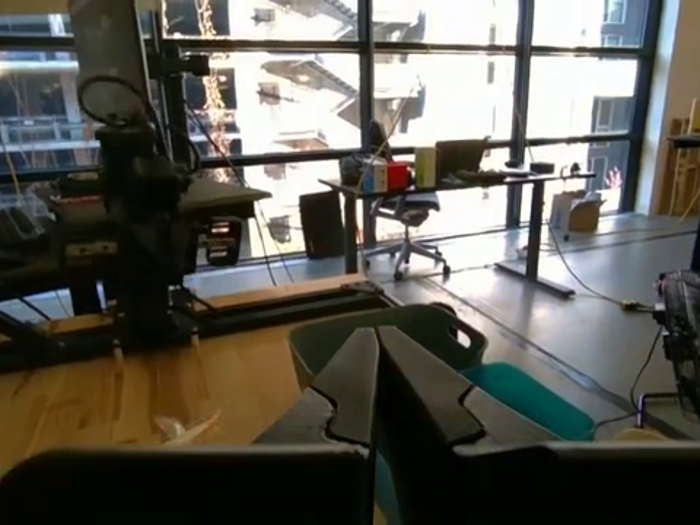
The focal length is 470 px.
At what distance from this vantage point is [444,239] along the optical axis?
4134mm

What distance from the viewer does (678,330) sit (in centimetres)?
169.9

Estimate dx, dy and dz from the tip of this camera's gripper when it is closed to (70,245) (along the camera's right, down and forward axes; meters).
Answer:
(-0.283, -0.035, 0.347)

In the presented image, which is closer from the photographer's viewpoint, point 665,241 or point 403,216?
point 403,216

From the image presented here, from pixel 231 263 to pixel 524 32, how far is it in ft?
13.894

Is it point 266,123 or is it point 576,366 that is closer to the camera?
point 576,366

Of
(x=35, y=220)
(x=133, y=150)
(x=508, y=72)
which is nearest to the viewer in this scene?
(x=133, y=150)

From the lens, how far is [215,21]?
323.2 centimetres

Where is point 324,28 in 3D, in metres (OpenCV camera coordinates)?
(-0.188, -1.718, 3.456)

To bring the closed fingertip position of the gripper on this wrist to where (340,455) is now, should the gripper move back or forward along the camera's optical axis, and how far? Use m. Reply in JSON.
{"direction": "back", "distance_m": 0.075}

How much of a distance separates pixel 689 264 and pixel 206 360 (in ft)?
12.680

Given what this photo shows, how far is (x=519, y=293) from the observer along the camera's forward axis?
10.179 ft

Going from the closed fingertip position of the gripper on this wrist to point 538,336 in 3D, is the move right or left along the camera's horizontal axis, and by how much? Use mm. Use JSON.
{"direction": "right", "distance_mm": 991}

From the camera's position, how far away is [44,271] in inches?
34.57

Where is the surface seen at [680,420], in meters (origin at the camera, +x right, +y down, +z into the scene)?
(1.248, 0.599, 1.804)

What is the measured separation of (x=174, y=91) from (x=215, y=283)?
201.7cm

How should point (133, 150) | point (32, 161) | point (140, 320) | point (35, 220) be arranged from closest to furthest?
point (133, 150), point (140, 320), point (35, 220), point (32, 161)

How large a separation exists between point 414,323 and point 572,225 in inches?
166.03

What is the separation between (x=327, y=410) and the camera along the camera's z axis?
0.218 feet

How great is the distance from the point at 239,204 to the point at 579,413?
910 mm

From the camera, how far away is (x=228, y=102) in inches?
133.94

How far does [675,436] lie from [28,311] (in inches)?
79.91

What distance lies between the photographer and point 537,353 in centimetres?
233.6

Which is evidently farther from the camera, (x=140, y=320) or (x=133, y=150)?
(x=140, y=320)

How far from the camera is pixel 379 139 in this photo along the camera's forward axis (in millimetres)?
3555

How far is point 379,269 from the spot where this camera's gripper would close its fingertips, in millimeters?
3515

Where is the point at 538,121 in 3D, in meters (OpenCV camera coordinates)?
(1.694, -1.263, 4.275)
